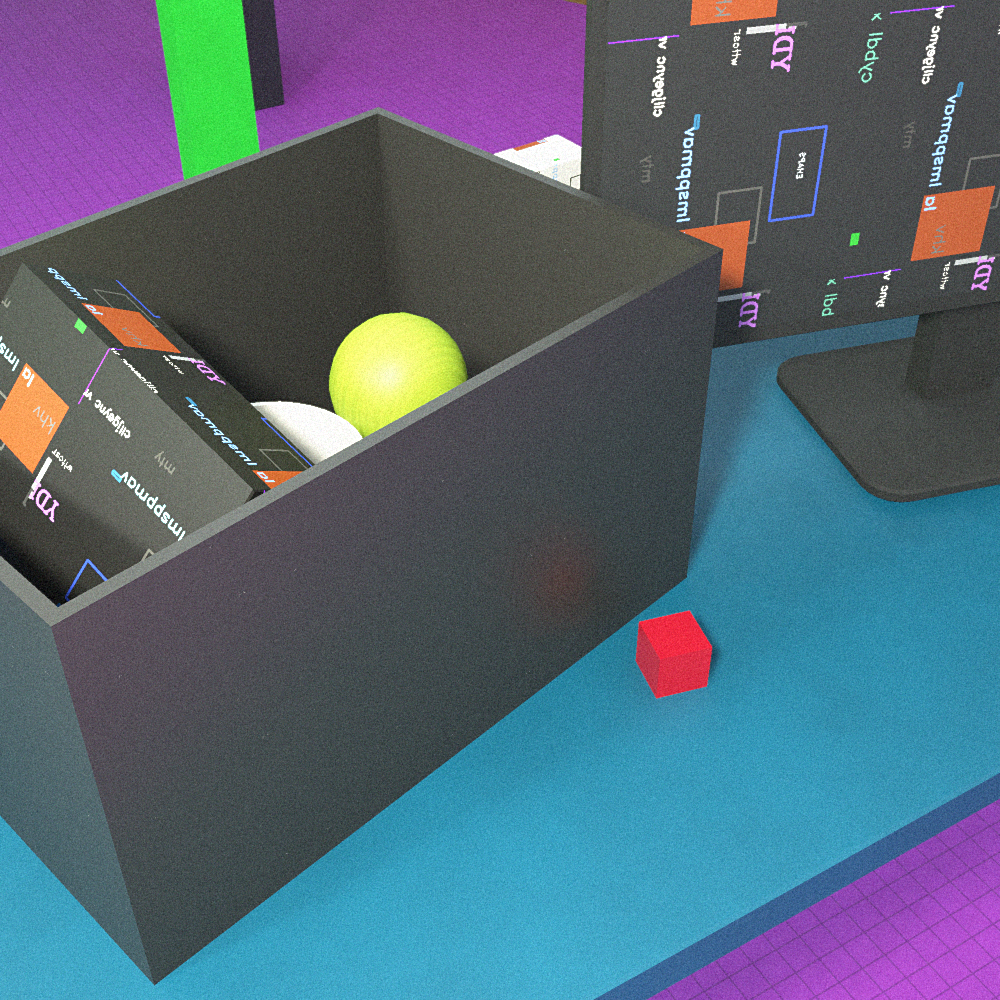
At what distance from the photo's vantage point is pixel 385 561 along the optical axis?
1.919 feet

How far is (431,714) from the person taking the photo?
2.192ft

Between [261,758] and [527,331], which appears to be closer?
[261,758]

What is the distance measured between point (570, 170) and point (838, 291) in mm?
196

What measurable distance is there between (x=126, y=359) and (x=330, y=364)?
0.322 meters

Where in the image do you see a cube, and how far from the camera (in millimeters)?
(673, 654), 718 millimeters

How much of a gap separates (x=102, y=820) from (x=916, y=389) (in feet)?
2.115

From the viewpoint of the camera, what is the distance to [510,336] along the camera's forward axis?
0.816 metres

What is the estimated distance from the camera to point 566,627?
73.0 cm

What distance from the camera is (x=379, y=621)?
23.68 inches

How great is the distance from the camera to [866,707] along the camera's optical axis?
2.391ft

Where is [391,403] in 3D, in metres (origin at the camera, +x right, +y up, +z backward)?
(-0.052, 0.047, -0.651)

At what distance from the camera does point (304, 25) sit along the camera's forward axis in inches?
163.90

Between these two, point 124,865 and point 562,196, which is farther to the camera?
point 562,196

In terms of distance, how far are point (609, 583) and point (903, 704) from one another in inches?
6.75

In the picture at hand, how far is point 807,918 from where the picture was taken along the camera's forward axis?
166.1cm

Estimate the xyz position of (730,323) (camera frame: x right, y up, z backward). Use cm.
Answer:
(14.4, 11.0, -84.0)

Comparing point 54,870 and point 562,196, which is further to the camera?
point 562,196
